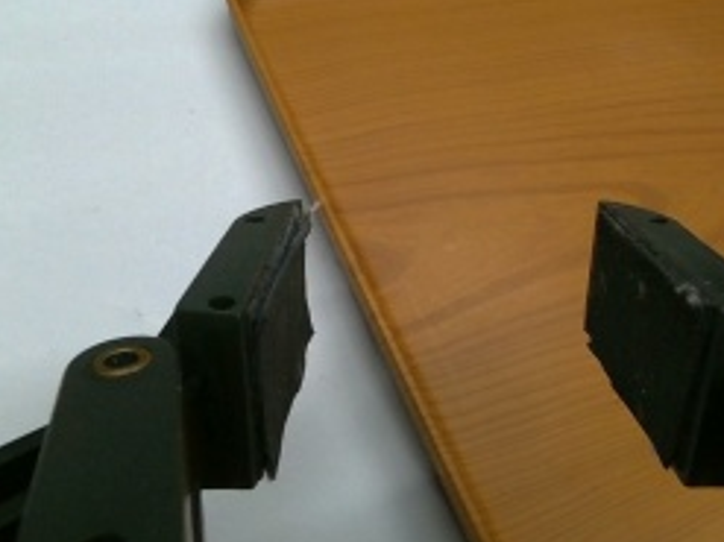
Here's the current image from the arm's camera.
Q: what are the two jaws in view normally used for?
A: gripping and picking up objects
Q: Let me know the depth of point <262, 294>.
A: 3.1 inches
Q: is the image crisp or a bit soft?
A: It's a bit soft, with little fine detail.
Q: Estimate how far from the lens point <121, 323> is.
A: 6.1 inches
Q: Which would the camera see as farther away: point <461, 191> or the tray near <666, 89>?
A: The tray near <666, 89>
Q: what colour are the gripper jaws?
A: The gripper jaws are black.
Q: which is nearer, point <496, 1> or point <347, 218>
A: Point <347, 218>
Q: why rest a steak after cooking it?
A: so it keeps more of its juices
